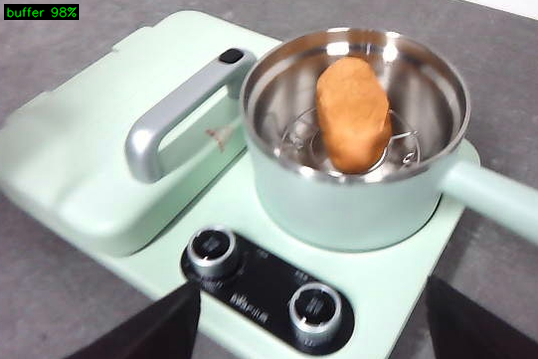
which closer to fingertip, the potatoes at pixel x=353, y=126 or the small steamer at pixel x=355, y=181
The small steamer
